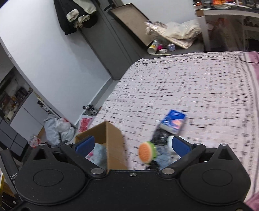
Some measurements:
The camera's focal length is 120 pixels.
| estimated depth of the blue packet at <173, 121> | 12.2 inches. |
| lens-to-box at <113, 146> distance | 12.4 inches. |
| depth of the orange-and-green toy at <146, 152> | 11.8 inches. |
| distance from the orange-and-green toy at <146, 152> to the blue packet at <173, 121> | 4.3 inches. |
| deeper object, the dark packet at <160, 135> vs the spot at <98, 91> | The spot at <98, 91>. |
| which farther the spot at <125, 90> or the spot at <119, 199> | The spot at <125, 90>. |
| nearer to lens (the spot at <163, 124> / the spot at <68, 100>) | The spot at <163, 124>. |
